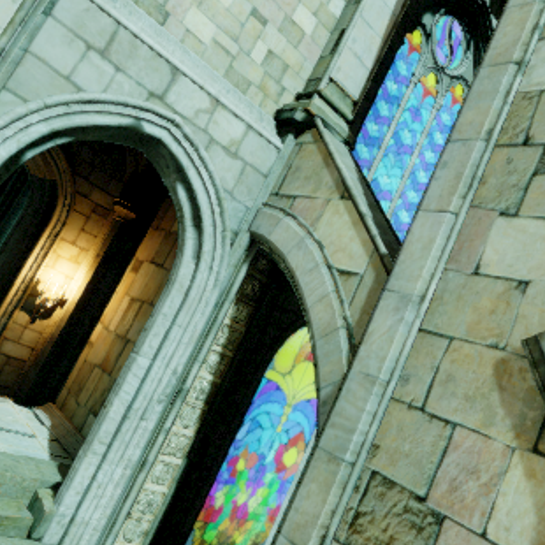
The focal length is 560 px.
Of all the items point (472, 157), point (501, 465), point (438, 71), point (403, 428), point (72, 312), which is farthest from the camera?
point (72, 312)

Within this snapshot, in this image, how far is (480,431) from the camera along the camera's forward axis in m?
4.25

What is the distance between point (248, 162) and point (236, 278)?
166cm

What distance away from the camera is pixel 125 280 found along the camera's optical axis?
1248cm

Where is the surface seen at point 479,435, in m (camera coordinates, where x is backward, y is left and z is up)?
(-4.24, -1.64, -1.29)

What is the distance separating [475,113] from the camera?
5.71 m

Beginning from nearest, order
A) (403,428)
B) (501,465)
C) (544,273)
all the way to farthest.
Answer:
(501,465) → (544,273) → (403,428)

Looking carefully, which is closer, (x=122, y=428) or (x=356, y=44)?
(x=122, y=428)

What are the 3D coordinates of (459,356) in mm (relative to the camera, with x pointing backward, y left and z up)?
(-4683, -1635, -728)

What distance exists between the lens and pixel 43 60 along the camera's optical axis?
21.8ft

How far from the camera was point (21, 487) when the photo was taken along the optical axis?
7963 mm

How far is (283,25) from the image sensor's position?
8.62 metres

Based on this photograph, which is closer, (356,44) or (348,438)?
(348,438)

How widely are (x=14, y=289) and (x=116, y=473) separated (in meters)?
6.00

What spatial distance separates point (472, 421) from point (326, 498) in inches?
60.8

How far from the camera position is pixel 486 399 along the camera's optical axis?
432 cm

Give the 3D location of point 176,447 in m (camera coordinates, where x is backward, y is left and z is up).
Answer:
(-7.87, 1.22, -2.35)

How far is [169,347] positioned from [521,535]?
527 centimetres

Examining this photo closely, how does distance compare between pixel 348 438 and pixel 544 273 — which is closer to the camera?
pixel 544 273

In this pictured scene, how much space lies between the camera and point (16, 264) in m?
12.4

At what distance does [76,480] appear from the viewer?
7705 mm

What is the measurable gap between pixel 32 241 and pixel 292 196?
273 inches

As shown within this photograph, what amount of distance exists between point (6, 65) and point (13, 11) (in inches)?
21.5
